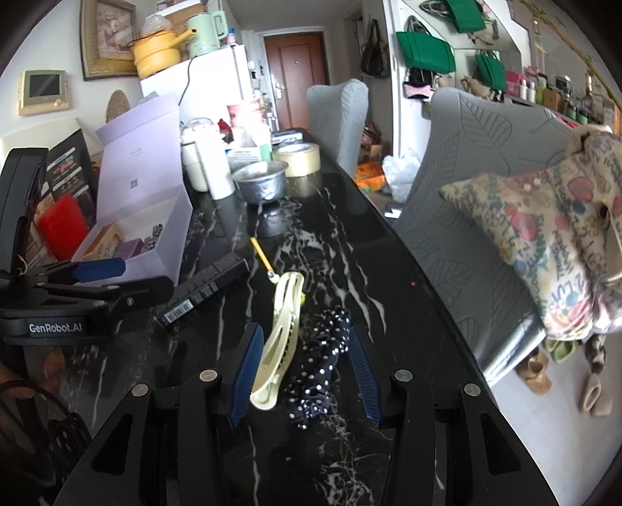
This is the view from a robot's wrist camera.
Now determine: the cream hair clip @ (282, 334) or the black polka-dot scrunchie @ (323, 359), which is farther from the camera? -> The cream hair clip, I'd say.
